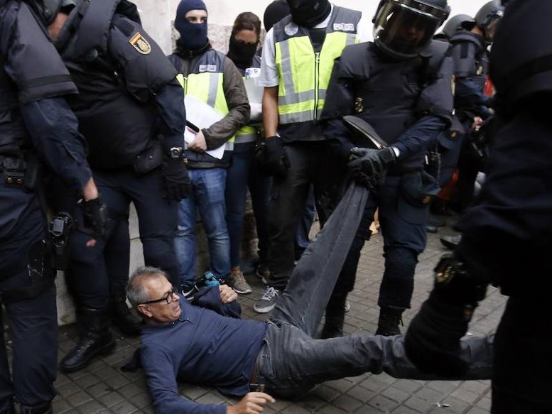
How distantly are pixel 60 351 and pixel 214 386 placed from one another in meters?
1.16

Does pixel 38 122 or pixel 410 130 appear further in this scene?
pixel 410 130

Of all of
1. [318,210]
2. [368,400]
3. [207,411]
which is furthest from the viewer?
[318,210]

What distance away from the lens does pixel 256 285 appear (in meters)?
4.40

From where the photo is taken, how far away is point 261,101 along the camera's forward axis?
419 cm

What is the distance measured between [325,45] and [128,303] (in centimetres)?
230

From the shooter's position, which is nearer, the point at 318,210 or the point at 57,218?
the point at 57,218

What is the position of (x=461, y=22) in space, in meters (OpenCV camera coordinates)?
(2.18, -2.18, 6.12)

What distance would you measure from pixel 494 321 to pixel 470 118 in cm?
254

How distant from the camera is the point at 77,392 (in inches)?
110

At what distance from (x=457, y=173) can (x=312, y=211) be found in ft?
8.75

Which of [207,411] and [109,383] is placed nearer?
[207,411]

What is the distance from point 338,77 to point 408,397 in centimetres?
187

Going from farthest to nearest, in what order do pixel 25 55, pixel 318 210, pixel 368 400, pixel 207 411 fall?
pixel 318 210 > pixel 368 400 > pixel 207 411 > pixel 25 55

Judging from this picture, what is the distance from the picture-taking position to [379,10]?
2987mm

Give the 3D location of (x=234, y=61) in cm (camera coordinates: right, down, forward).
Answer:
(-35, -123, 426)

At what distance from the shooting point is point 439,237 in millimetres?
5629

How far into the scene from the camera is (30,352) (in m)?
2.15

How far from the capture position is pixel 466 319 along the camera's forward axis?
116cm

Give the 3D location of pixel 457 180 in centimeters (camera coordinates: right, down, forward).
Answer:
(220, -33, 634)

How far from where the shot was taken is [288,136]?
3662 mm

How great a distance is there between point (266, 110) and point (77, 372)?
221 cm

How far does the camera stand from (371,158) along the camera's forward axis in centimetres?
277
